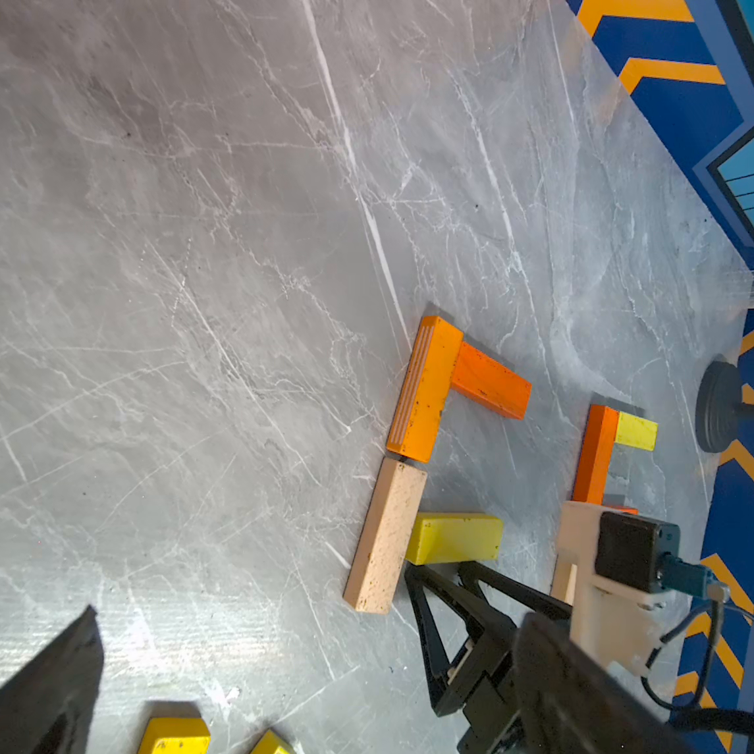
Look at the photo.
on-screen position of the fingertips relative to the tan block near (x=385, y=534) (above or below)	Below.
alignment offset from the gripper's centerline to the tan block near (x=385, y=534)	1.8 inches to the right, then 4.4 inches down.
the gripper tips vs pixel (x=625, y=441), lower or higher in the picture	Lower.
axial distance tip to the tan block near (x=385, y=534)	5.7 inches.
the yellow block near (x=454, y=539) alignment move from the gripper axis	3.9 inches to the right, then 5.6 inches down.
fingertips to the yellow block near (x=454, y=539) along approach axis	6.8 inches.
